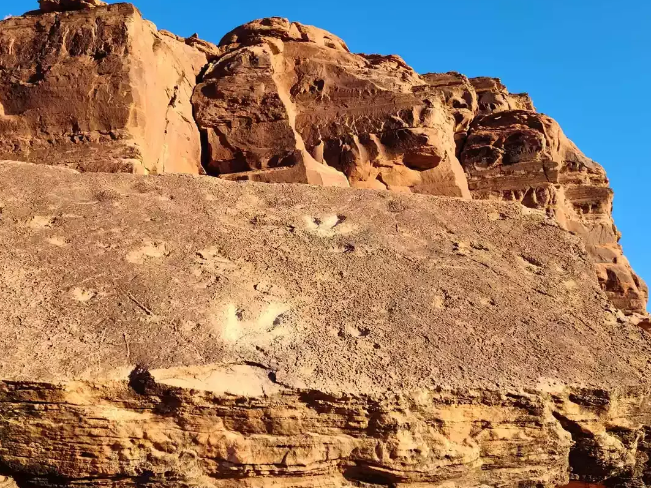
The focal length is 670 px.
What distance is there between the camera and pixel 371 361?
392 cm

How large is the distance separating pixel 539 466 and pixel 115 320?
2.67 meters

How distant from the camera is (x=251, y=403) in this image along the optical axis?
3.56m

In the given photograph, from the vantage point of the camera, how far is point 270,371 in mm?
3736

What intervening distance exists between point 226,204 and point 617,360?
3.11 metres

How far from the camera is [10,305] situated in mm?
4005

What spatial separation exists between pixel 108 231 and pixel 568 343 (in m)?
3.30

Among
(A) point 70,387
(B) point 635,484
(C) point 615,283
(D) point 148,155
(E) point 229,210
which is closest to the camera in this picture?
(A) point 70,387

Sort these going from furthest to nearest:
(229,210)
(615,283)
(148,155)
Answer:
(615,283)
(148,155)
(229,210)

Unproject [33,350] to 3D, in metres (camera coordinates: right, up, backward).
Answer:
(-1.59, -0.58, -3.64)

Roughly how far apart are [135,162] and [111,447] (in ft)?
13.4

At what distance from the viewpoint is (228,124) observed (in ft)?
28.6

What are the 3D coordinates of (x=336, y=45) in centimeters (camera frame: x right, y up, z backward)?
(18, 321, -1086)

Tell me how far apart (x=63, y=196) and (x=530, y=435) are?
150 inches

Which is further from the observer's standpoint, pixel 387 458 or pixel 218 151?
pixel 218 151

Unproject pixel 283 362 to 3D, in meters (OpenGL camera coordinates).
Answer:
(-0.24, -0.68, -3.82)

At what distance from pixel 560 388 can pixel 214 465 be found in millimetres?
2055

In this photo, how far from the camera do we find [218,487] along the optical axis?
3616 mm

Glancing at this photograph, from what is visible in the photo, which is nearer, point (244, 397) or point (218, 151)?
point (244, 397)

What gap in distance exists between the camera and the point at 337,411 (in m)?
3.64

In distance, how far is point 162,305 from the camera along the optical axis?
418cm

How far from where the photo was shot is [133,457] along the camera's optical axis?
352 cm
